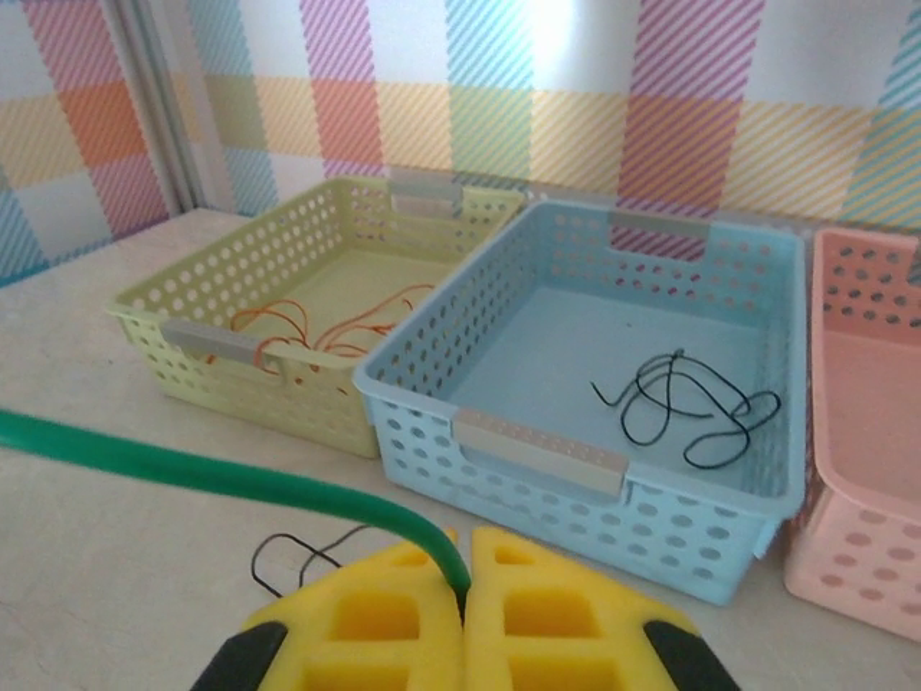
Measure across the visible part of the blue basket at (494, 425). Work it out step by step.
Actual span ≈ 21.1 cm
Edge pixels: (426, 299), (803, 437)
Span in pixels = sqrt((803 - 426)^2 + (437 - 299)^2) = 401 px
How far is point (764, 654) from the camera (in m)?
0.247
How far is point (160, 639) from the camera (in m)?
0.264
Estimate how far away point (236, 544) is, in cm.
30.8
